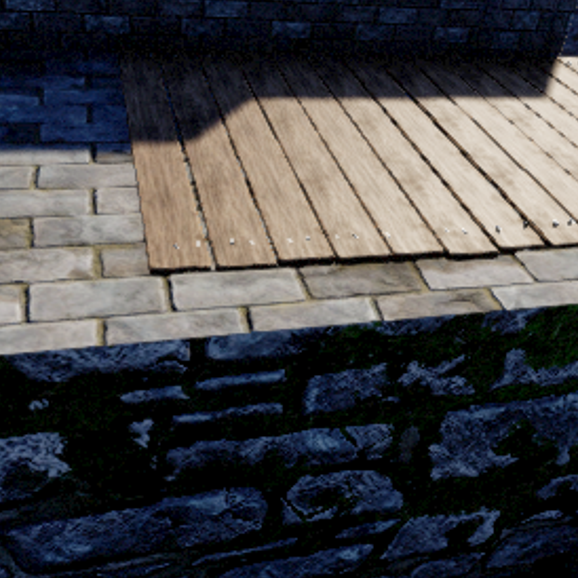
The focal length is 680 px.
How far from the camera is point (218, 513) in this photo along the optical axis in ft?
12.4

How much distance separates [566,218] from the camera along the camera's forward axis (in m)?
4.04

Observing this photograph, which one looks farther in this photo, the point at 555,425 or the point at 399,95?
the point at 399,95

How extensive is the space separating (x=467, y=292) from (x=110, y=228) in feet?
6.11

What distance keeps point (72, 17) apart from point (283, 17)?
1698mm

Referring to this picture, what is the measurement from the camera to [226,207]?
373cm

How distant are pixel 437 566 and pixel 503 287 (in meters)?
2.44

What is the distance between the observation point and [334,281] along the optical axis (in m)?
3.38

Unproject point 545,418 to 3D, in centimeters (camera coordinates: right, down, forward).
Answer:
(152, 76, 400)

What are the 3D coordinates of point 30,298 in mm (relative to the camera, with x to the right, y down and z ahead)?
(-1143, 37, 3002)

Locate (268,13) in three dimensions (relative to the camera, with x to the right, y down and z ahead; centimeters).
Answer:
(-16, -230, 559)

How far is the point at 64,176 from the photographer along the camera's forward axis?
152 inches

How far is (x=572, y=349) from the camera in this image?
3.63 m

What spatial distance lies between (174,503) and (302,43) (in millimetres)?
4018

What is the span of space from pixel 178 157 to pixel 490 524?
323 centimetres

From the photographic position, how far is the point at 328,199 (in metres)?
3.92

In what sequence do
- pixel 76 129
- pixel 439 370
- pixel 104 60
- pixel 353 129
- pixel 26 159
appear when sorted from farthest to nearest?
pixel 104 60 > pixel 353 129 > pixel 76 129 > pixel 26 159 > pixel 439 370

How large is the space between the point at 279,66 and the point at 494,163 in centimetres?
203

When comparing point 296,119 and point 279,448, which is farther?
point 296,119

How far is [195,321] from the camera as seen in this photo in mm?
3001

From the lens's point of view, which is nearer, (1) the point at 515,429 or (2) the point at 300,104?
(1) the point at 515,429

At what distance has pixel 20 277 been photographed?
123 inches

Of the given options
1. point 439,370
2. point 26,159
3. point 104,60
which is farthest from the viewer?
point 104,60
